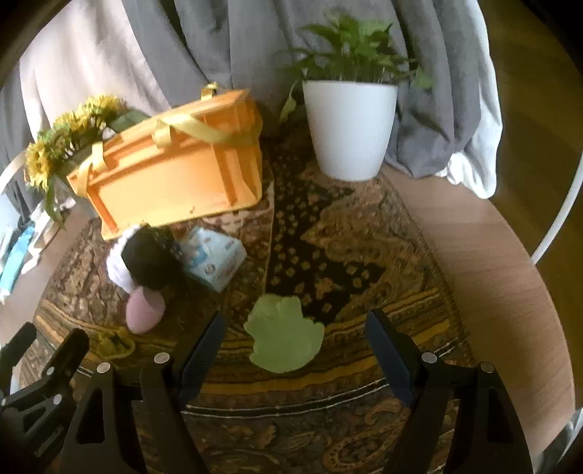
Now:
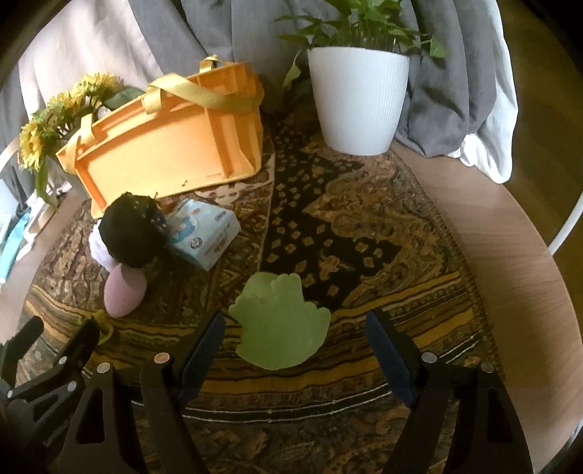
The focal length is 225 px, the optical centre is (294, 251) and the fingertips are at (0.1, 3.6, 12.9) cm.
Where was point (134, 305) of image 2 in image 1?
[154, 323]
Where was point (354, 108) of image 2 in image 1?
[345, 138]
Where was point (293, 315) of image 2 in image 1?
[294, 329]
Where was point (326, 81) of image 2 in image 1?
[320, 113]
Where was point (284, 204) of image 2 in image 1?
[283, 231]
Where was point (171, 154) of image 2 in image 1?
[179, 184]
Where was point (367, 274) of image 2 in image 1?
[356, 292]
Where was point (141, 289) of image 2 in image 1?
[160, 309]
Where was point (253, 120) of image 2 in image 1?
[253, 153]
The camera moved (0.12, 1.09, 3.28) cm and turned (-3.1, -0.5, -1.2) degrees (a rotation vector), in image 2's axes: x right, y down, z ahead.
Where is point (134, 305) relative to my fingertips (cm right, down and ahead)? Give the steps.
Same point in image 1: (154, 323)
Lens distortion: too large to triangulate
Depth by eye ≈ 15.0 cm
Right of the camera ≈ -13.5 cm
Down from the camera ≈ 4.6 cm
Offset = (right, down, depth) - fingertips = (-13.5, 4.6, 15.0) - (0.1, 3.6, 12.9) = (-13.6, 1.0, 2.1) cm
Between the fingers? no
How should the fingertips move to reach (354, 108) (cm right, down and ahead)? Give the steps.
Same point in image 1: (345, 138)
Lens distortion: too large to triangulate
Depth by eye ≈ 23.1 cm
Right of the camera ≈ 7.4 cm
Down from the camera ≈ -17.7 cm
Offset = (right, down, depth) - fingertips = (7.4, -17.7, 23.1) - (0.1, 3.6, 12.9) = (7.3, -21.3, 10.2) cm
Between the fingers? no
